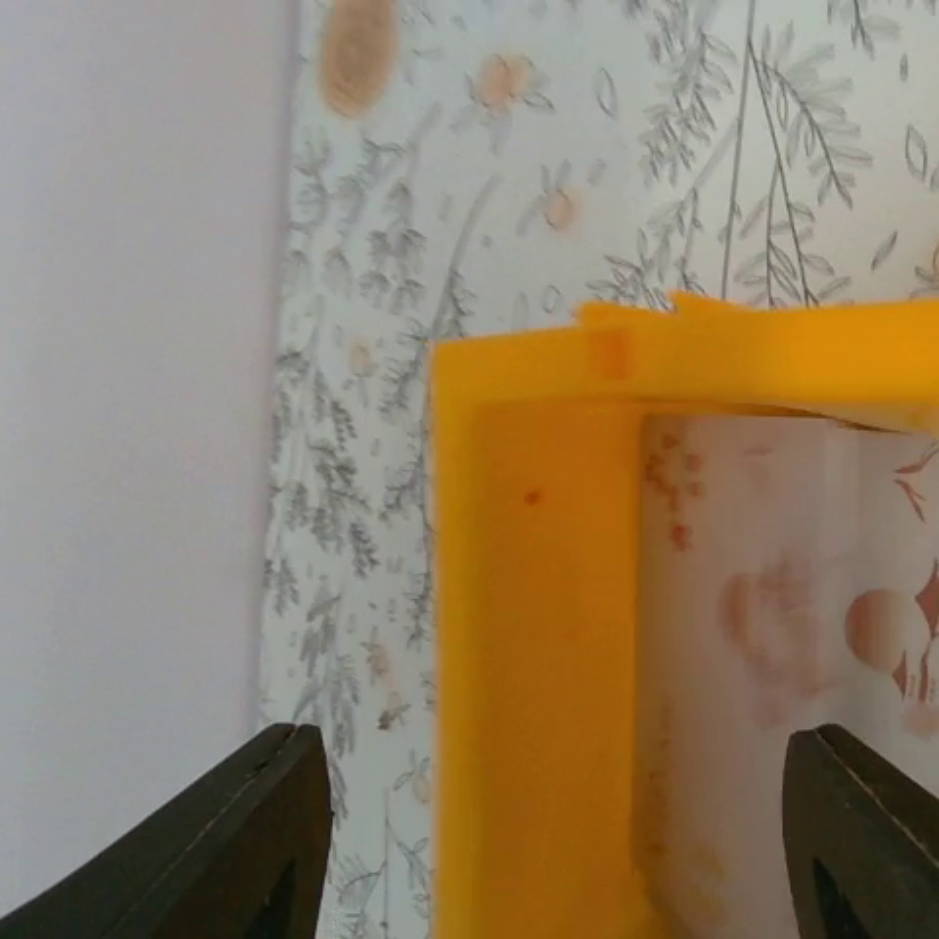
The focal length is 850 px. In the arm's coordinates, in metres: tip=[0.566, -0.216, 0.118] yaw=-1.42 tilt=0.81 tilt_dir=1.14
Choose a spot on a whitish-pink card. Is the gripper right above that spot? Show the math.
Whitish-pink card: at (846, 626)
Spot straight below the gripper: (770, 678)
Error right in the image ≈ 0.012 m
Error up in the image ≈ 0.009 m
Image right, in the arm's axes = (cos(yaw), sin(yaw)) = (cos(-1.42), sin(-1.42)) = (0.150, -0.989)
Image up, in the arm's axes = (-sin(yaw), cos(yaw)) = (0.989, 0.150)
Move = error right × image right + error up × image up = 0.012 × (0.150, -0.989) + 0.009 × (0.989, 0.150) = (0.011, -0.011) m
Goal = tip + move = (0.566, -0.216) + (0.011, -0.011) = (0.577, -0.227) m
Distance to move = √(0.011² + (-0.011)²) = 0.016 m
Lined up (within 0.02 m)? 0.016 < 0.02, so yes
